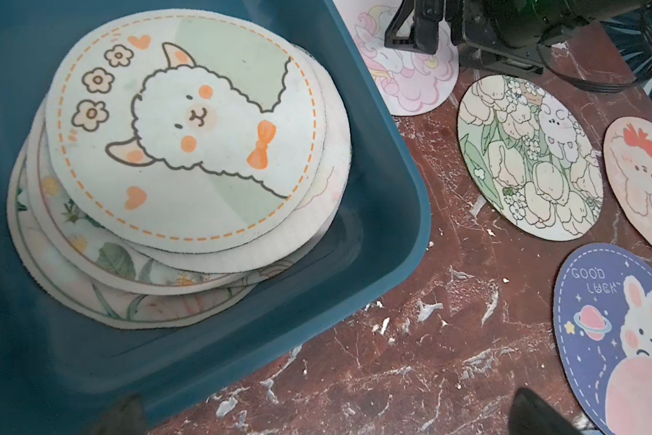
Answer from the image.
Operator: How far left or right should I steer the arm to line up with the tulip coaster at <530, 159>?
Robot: Right by 21.2 centimeters
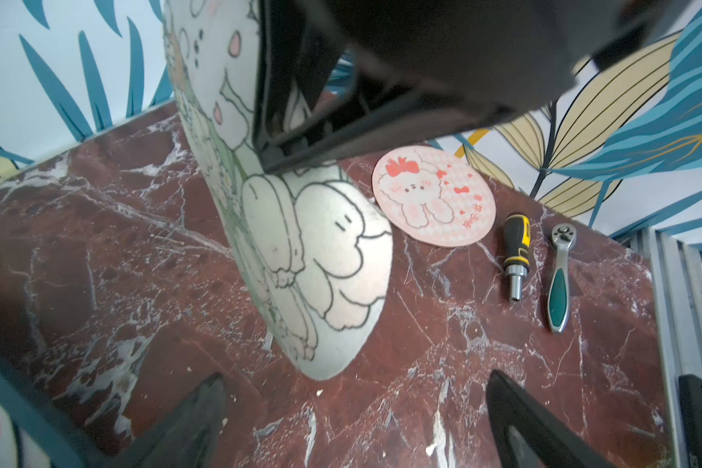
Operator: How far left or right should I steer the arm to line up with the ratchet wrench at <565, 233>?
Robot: Right by 27.8 centimeters
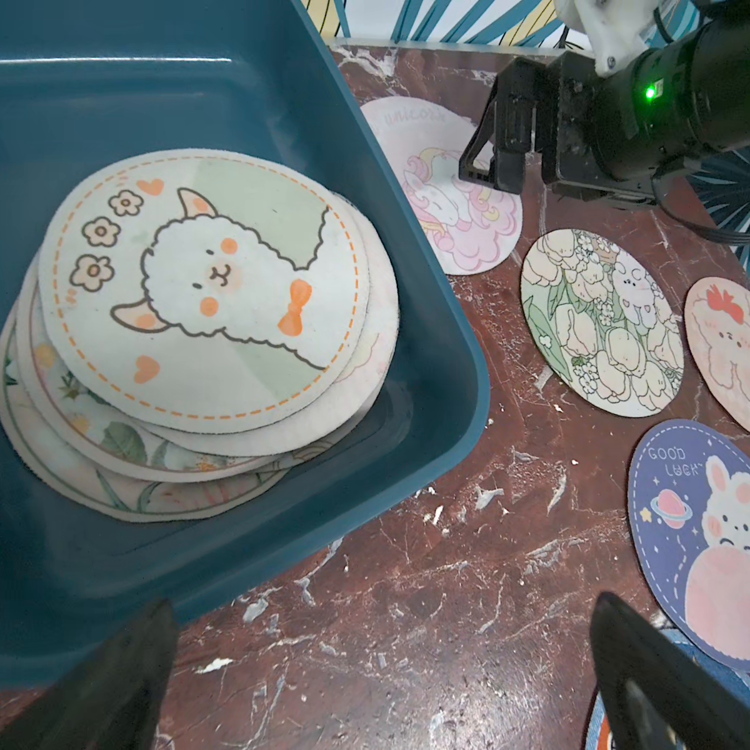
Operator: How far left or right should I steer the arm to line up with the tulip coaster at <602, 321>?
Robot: Right by 20.2 centimeters
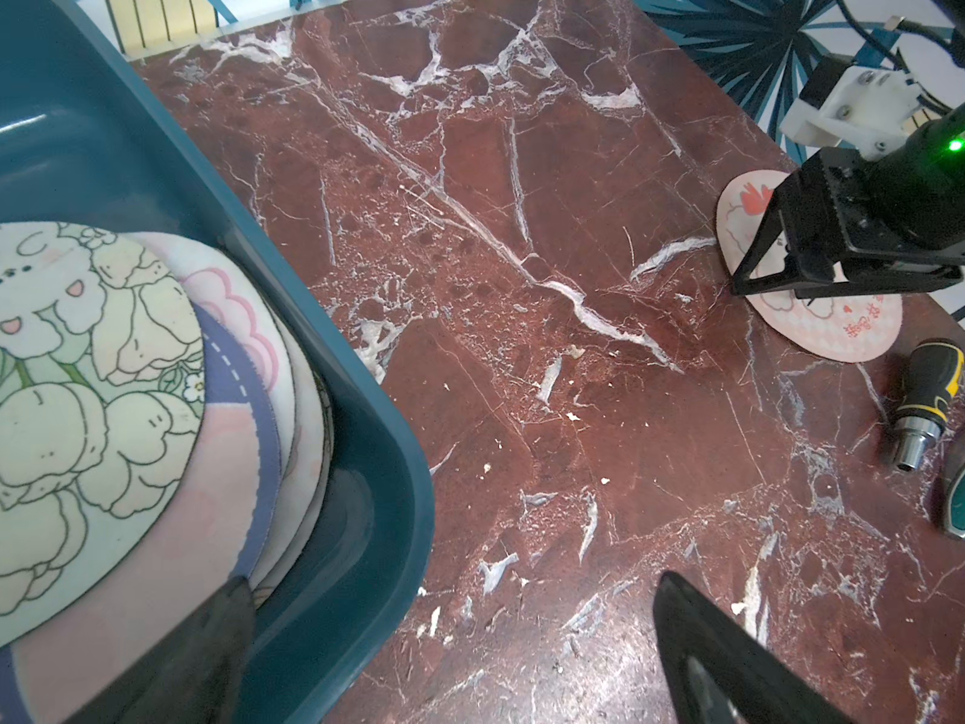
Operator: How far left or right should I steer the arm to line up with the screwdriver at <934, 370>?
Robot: Right by 36.4 centimeters
